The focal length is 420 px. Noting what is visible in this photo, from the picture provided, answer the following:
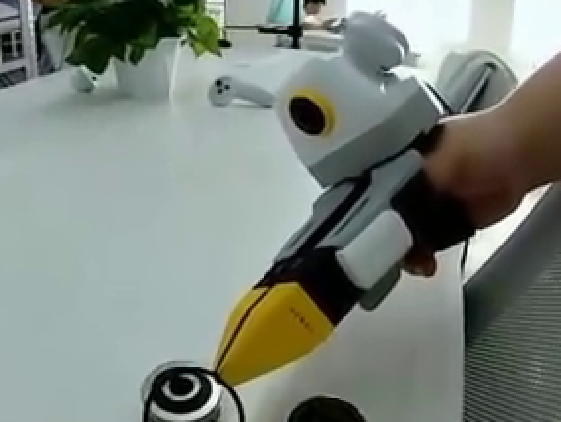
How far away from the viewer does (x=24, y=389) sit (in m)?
0.194

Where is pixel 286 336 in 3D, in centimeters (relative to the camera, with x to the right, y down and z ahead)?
(0.3, 5.0, 16.1)

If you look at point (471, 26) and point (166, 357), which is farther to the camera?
point (471, 26)

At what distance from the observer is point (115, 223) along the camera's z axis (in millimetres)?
370

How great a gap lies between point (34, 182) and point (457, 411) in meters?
0.496

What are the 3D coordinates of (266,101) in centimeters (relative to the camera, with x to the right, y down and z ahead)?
(-2.3, -21.1, 78.5)

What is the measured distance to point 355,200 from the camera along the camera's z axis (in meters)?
0.217

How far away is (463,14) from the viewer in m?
4.254

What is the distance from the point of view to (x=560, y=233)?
0.872 feet

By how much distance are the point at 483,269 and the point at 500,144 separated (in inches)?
5.85

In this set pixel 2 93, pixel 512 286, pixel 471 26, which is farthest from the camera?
pixel 471 26

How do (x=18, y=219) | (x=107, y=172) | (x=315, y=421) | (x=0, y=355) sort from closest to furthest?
(x=315, y=421) < (x=0, y=355) < (x=18, y=219) < (x=107, y=172)

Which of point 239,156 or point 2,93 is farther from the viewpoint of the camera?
point 2,93

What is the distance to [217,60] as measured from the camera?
4.542ft

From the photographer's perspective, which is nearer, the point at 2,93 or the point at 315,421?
the point at 315,421

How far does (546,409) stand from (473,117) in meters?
0.175

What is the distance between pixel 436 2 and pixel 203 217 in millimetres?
5035

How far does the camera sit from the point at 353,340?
0.265m

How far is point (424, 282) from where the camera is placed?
0.331 metres

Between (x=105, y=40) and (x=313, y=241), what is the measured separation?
2.362 feet

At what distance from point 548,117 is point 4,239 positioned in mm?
444

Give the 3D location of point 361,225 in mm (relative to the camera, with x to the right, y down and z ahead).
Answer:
(34, 6, 171)

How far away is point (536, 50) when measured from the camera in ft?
13.438
